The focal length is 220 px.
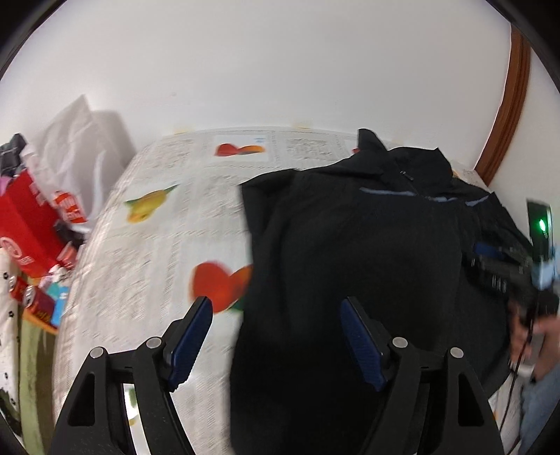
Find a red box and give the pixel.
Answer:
(25,228)

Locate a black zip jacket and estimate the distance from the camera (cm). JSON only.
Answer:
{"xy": [368, 245], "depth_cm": 18.8}

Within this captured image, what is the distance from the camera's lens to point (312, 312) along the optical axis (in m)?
0.16

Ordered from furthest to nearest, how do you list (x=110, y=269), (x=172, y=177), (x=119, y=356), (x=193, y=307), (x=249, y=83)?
1. (x=249, y=83)
2. (x=172, y=177)
3. (x=110, y=269)
4. (x=193, y=307)
5. (x=119, y=356)

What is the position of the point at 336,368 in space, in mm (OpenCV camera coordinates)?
(44, 95, 137)

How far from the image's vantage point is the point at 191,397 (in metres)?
0.12

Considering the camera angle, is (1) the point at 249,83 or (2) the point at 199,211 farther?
(1) the point at 249,83

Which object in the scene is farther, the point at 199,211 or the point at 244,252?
the point at 199,211

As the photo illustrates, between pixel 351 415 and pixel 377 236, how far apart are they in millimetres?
161

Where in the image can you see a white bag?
[81, 154]

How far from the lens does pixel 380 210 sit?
0.22 meters

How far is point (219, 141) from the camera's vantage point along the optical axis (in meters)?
0.34

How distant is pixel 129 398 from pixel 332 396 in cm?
16.5

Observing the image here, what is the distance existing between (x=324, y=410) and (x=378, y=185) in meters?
0.27

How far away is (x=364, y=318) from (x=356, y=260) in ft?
0.32

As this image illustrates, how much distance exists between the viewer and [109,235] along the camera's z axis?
0.682 feet

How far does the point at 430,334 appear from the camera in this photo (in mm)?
138

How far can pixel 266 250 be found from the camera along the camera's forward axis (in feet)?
0.62

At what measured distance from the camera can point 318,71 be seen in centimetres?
30.7

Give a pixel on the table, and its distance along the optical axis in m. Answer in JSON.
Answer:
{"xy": [147, 265], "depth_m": 0.190}

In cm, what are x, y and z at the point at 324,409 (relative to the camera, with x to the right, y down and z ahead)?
(3.4, 12.1, 11.9)
